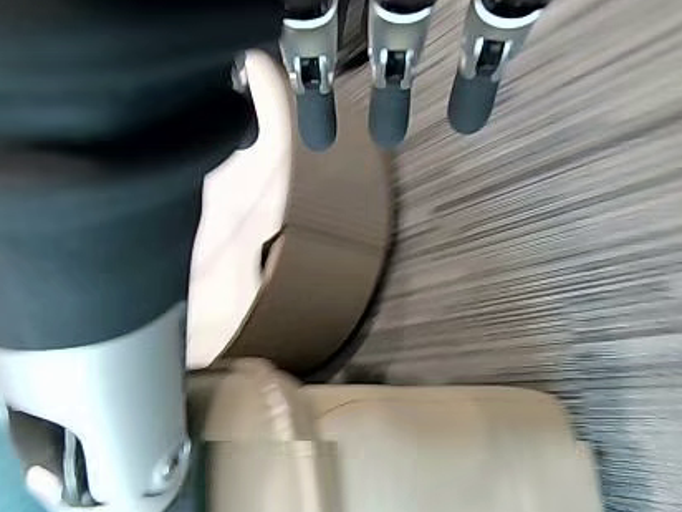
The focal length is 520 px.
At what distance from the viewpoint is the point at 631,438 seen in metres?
0.584

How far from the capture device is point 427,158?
838 mm

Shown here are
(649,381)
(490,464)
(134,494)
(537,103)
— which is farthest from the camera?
(537,103)

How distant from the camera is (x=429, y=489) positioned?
1.333 ft

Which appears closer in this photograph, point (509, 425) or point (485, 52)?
point (485, 52)

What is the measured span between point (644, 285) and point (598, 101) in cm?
22.9

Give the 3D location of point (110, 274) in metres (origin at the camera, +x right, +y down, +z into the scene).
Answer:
(-0.025, 0.002, 0.055)

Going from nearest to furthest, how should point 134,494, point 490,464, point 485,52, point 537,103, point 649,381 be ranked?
1. point 134,494
2. point 485,52
3. point 490,464
4. point 649,381
5. point 537,103

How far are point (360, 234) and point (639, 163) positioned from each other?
371 mm

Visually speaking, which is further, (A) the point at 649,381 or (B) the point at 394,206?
(B) the point at 394,206

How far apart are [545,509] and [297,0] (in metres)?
0.530

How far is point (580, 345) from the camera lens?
63.6cm

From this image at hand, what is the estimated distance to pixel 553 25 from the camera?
725 millimetres

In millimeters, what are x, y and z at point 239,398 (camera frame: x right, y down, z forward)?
(-68, 95, 345)

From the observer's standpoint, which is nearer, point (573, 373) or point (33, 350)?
point (33, 350)

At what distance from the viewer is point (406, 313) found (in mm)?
821

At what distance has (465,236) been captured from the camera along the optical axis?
766mm

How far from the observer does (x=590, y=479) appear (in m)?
0.579

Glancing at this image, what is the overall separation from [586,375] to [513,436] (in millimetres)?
168

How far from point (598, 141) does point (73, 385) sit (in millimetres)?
702

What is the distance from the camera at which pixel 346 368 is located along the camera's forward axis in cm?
89.0

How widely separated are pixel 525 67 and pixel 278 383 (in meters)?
0.592

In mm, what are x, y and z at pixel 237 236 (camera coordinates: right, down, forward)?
(-150, -29, 743)
